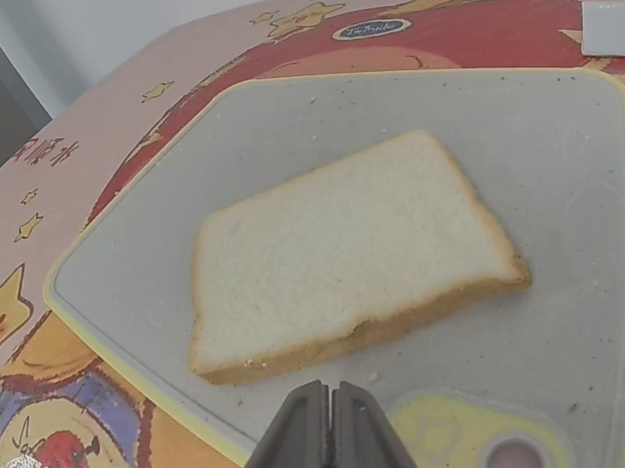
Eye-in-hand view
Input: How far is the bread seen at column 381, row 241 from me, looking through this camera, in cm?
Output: 11.2 centimeters
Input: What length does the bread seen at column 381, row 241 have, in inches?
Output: 3.7 inches
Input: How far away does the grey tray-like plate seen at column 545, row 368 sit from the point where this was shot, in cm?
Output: 8.0 centimeters
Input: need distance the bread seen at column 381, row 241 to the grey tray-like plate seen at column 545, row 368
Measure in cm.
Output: 5.6 centimeters
